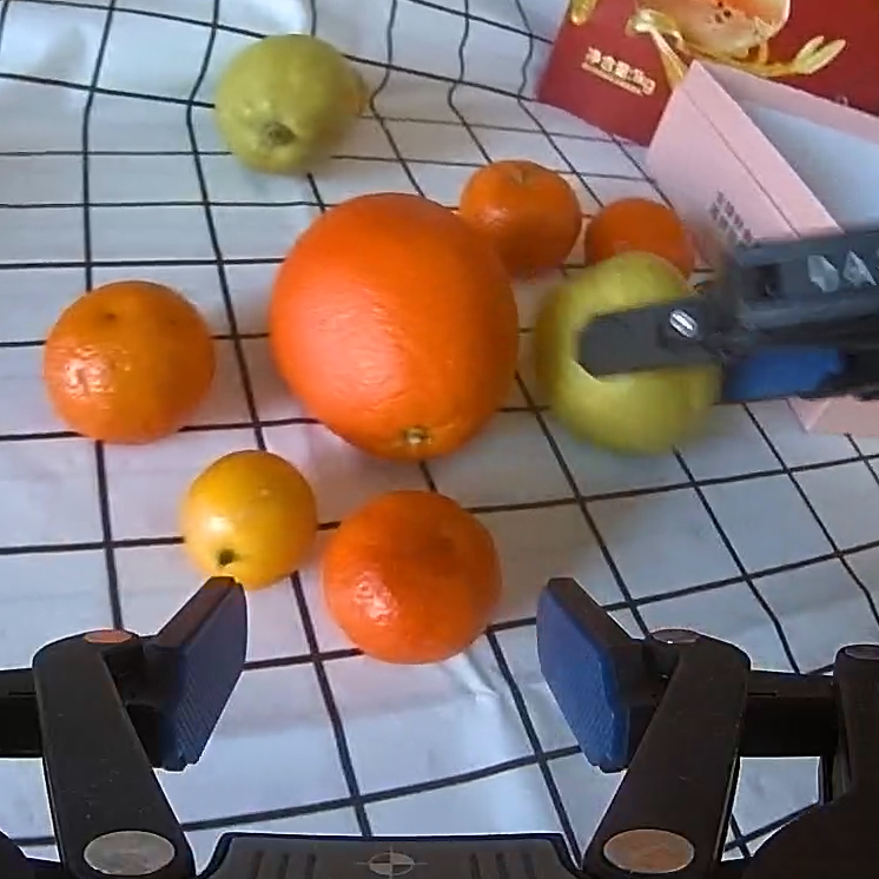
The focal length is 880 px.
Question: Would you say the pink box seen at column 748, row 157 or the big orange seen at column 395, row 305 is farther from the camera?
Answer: That's the pink box.

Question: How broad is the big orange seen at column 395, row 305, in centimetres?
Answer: About 7.2 cm.

